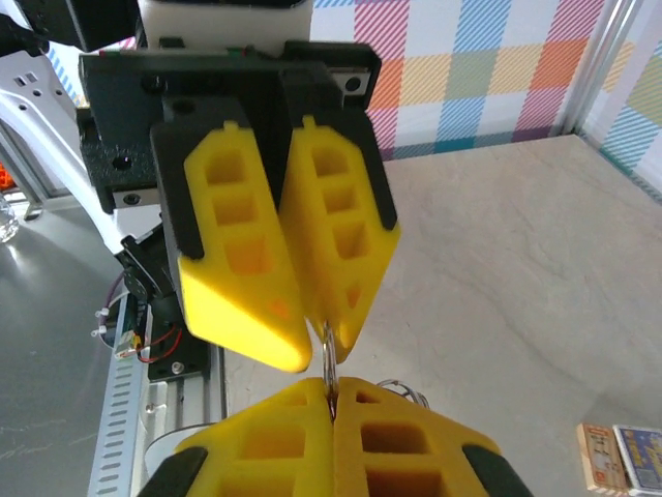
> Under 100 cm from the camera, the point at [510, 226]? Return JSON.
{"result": true}
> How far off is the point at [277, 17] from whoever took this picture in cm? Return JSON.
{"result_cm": 12.8}
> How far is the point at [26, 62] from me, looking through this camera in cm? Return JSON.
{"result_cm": 35.9}
